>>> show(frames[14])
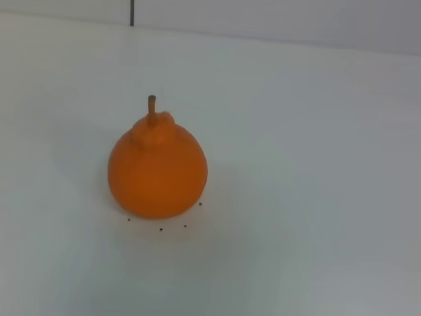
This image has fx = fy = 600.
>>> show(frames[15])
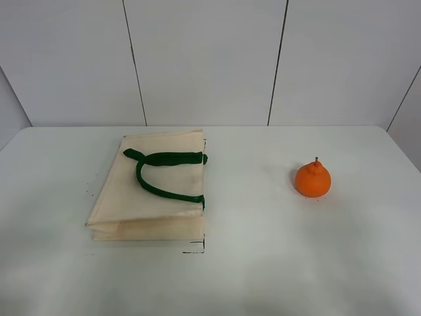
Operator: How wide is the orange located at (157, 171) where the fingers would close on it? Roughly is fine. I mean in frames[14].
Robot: 76 millimetres
